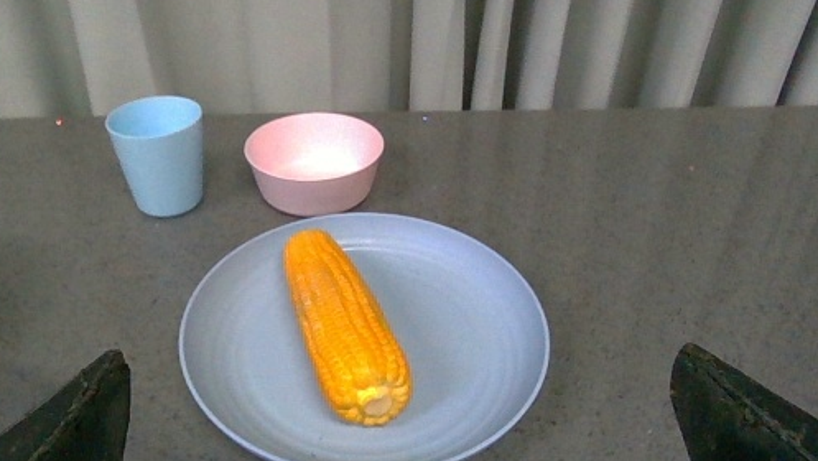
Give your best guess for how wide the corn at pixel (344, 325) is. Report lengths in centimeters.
4.8 cm.
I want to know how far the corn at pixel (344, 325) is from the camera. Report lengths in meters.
0.371 m.
